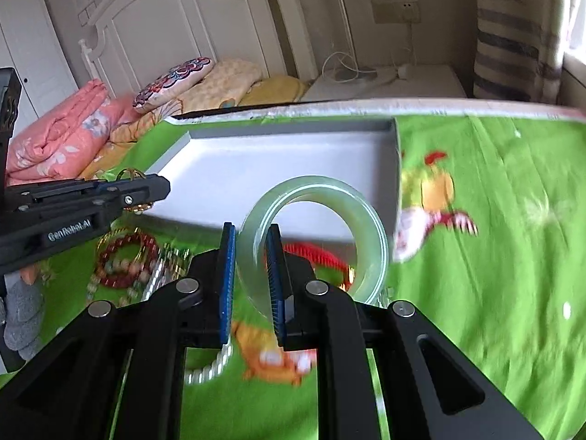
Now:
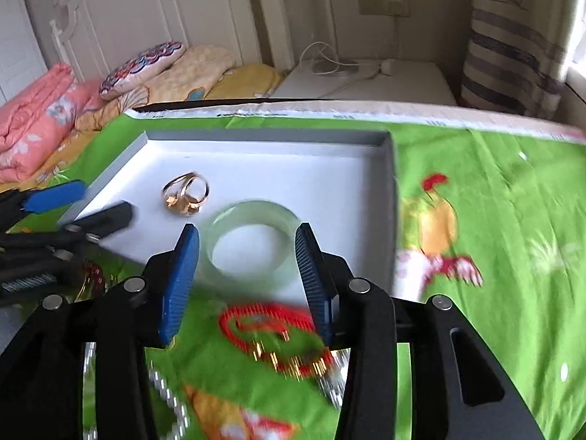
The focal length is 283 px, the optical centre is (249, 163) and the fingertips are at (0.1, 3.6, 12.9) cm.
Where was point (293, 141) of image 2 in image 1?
[316, 132]
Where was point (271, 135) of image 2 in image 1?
[298, 128]
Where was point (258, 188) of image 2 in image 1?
[288, 170]
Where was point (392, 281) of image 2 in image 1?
[397, 233]
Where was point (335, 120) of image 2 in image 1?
[351, 115]
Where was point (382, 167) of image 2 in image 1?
[391, 148]
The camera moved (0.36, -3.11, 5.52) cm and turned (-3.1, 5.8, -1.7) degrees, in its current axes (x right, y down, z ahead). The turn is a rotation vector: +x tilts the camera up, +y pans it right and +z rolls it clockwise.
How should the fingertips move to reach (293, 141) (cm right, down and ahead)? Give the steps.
In image 1: (316, 132)
Lens distortion: small
Without the rotation = (316, 132) rotated by (3.1, -5.8, 1.7) degrees = (288, 119)
Parallax in y = 119 - 141 = -22 px
Pixels from centre = 119 - 163 = -44 px
Depth = (focal length · move down - pixels from centre · move ahead) / parallax = (283 · (-3.11) - (-44) · 5.52) / (-22) = (-880.13 - (-242.88)) / (-22) = -637.25 / (-22) = 29.0 cm
Right of the camera = (x - centre x) · depth / focal length = (293 - 249) · 29.0 / 283 = 4.5 cm
Down from the camera = (y - centre y) · depth / focal length = (141 - 163) · 29.0 / 283 = -2.3 cm
Offset = (right, down, depth) - fingertips = (4.5, -2.3, 29.0) - (0.1, 3.6, 12.9) = (4.4, -5.9, 16.1) cm
Between the fingers? no
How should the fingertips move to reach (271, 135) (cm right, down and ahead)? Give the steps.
In image 1: (298, 128)
Lens distortion: small
Without the rotation = (298, 128) rotated by (3.1, -5.8, 1.7) degrees = (270, 114)
Parallax in y = 114 - 135 = -21 px
Pixels from centre = 114 - 163 = -49 px
Depth = (focal length · move down - pixels from centre · move ahead) / parallax = (283 · (-3.11) - (-49) · 5.52) / (-21) = (-880.13 - (-270.48)) / (-21) = -609.65 / (-21) = 29.0 cm
Right of the camera = (x - centre x) · depth / focal length = (271 - 249) · 29.0 / 283 = 2.3 cm
Down from the camera = (y - centre y) · depth / focal length = (135 - 163) · 29.0 / 283 = -2.9 cm
Offset = (right, down, depth) - fingertips = (2.3, -2.9, 29.0) - (0.1, 3.6, 12.9) = (2.2, -6.5, 16.1) cm
Between the fingers? no
